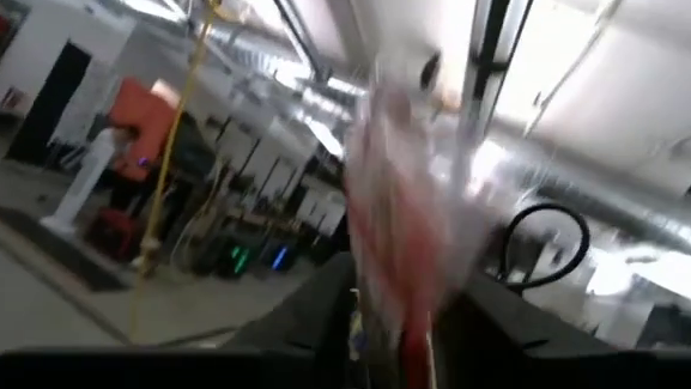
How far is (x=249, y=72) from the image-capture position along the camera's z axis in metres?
5.091

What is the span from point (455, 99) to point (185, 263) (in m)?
3.467

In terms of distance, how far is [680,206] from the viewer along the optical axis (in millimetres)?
3439

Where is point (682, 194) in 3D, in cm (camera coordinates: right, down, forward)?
(307.2, 0.0, 344.2)

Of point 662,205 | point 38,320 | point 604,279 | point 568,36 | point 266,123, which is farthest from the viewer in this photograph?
point 266,123

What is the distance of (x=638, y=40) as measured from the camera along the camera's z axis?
91.85 inches

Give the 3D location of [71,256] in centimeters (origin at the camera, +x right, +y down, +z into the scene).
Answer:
(-226.8, 51.7, 320.8)

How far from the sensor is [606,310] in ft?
14.295

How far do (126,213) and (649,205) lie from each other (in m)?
5.099

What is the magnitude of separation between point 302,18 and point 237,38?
1140 millimetres

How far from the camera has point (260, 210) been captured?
199.08 inches

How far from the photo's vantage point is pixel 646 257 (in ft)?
13.017

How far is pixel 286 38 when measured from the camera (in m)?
4.657

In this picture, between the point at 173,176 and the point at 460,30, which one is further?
the point at 173,176

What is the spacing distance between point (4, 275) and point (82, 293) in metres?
0.447

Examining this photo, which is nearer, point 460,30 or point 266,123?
point 460,30

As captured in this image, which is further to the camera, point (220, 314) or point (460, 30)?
point (220, 314)

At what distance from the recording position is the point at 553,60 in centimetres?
281.5

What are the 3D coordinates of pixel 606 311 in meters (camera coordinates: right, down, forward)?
(3.023, 1.359, 4.353)

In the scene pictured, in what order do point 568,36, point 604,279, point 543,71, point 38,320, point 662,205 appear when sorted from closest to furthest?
point 38,320 → point 568,36 → point 543,71 → point 662,205 → point 604,279

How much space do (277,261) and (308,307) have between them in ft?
17.083

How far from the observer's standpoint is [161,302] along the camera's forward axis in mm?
3243

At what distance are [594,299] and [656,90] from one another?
108.90 inches
